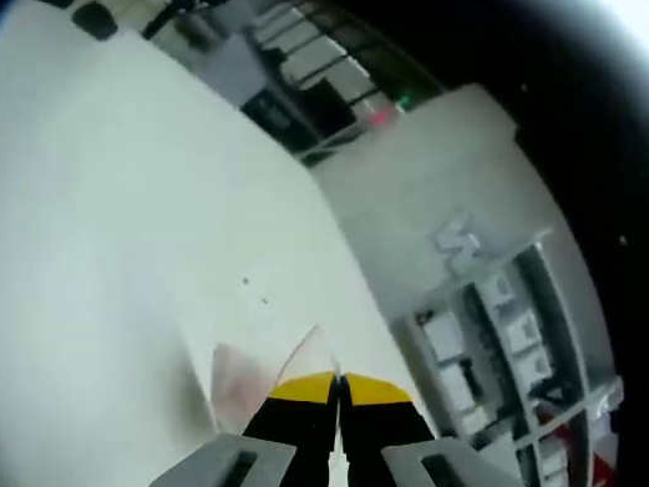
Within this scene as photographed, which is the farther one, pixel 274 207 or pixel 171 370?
pixel 274 207

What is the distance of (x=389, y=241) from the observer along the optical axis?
2.431m

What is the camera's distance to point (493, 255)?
2133 millimetres

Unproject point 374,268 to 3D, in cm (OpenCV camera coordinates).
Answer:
(46.6, 23.2, 243.7)

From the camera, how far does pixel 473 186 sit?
223.9 cm

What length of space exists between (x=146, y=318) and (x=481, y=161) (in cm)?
281.4

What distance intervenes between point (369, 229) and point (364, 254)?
0.241 meters

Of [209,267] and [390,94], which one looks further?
[390,94]

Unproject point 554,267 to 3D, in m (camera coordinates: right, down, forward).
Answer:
(2.302, 0.211, 1.894)

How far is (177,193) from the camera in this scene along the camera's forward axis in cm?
26.0

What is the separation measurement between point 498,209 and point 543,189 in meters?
0.642

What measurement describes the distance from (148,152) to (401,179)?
2354 mm

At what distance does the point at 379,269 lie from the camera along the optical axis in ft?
7.955

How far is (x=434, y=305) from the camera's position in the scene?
7.038ft

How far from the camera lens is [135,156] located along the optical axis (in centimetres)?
21.5

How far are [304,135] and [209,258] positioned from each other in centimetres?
227.8

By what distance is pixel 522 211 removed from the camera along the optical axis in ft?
6.790

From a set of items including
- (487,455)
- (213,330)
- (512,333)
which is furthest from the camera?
(512,333)

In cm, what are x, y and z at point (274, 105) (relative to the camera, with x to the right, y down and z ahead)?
(-39.9, -110.4, 187.9)

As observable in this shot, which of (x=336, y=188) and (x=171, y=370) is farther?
(x=336, y=188)

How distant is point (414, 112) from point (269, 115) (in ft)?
4.709

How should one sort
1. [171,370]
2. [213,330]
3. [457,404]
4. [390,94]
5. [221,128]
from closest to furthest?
1. [171,370]
2. [213,330]
3. [221,128]
4. [457,404]
5. [390,94]

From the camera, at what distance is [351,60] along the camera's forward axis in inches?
126.85
